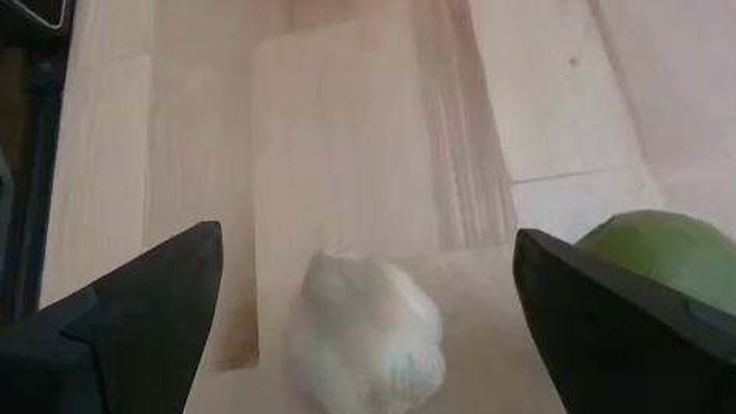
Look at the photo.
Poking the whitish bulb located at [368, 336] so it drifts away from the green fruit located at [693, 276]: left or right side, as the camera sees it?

Right

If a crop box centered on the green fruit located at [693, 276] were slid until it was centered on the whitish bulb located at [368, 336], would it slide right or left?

Left

